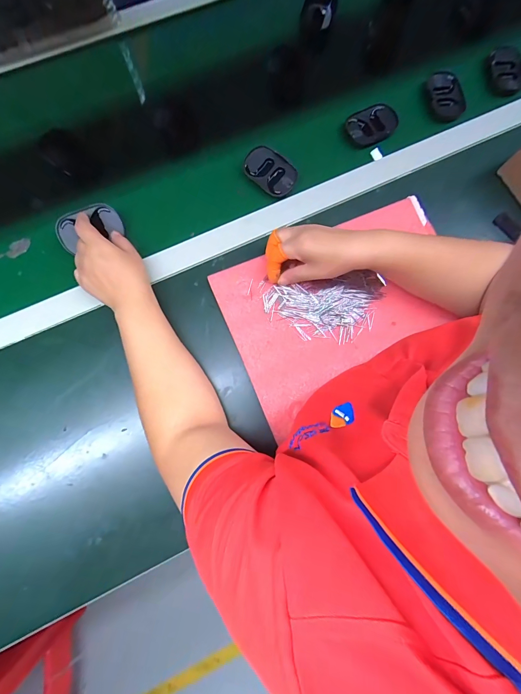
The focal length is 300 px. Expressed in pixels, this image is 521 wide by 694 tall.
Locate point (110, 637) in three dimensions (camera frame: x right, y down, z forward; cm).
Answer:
(-50.9, 98.5, 103.0)

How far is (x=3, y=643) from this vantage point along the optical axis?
0.365 meters

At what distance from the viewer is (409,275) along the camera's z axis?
395mm

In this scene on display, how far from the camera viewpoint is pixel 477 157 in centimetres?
51.1

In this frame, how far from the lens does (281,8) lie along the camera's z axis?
53.7 centimetres

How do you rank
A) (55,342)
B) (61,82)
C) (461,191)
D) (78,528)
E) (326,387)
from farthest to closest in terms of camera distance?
(61,82)
(461,191)
(55,342)
(78,528)
(326,387)

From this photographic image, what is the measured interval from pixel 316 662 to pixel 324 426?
6.28 inches

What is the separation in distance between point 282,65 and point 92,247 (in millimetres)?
481

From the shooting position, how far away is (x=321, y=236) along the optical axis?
38.1cm

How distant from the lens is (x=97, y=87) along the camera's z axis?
0.575 metres

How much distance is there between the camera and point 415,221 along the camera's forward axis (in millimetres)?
474

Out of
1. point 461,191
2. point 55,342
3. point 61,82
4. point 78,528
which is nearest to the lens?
point 78,528

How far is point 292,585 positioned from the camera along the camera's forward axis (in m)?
0.147

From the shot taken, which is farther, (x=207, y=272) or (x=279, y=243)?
(x=207, y=272)

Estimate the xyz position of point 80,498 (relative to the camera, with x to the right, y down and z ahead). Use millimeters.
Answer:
(-232, 195, 392)

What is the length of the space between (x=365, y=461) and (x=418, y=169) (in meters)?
0.500

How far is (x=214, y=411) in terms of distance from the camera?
1.243 feet

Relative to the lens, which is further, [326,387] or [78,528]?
[78,528]

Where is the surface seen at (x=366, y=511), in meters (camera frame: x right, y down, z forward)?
(0.055, 0.085, 0.157)

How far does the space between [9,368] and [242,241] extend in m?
0.374

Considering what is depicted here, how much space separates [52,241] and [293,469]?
0.480m

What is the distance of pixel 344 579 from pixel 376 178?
0.535 m

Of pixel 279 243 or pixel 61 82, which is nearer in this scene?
pixel 279 243
